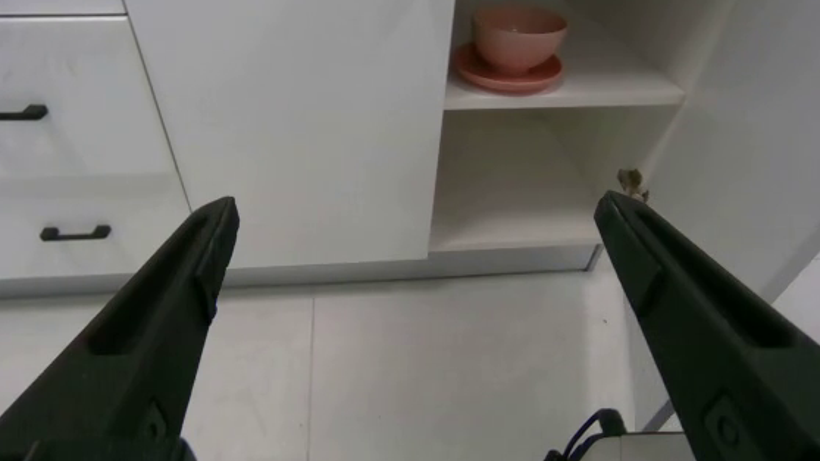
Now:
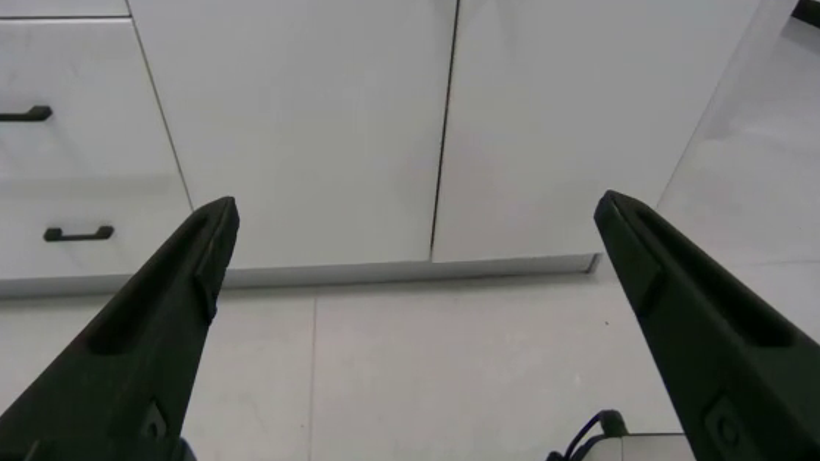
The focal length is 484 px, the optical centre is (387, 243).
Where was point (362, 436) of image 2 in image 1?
[360, 435]
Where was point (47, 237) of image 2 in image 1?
[44, 236]
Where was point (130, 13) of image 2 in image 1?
[125, 11]
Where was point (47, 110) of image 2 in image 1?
[43, 109]
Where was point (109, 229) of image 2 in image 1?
[106, 229]
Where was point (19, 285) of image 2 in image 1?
[16, 285]
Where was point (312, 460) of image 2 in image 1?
[310, 459]
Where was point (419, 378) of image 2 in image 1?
[417, 376]
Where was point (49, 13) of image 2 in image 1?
[44, 12]
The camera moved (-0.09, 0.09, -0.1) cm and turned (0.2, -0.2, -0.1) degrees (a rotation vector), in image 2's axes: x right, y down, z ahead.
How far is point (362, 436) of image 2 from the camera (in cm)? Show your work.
In image 1: (360, 435)
Lens distortion: small
With the camera's turn undone = (360, 435) rotated by (-0.2, 0.2, 0.1) degrees = (361, 437)
Parallax in x = 361 − 362 = -1 px, too small to triangulate
Depth by eye ≈ 74.8 cm
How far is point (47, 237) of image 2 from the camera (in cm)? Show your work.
In image 1: (44, 236)
Lens distortion: small
With the camera's turn undone = (44, 236) rotated by (-0.2, 0.2, 0.1) degrees = (47, 237)
Parallax in x = 47 − 47 = 0 px, too small to triangulate
Depth by eye ≈ 75.3 cm
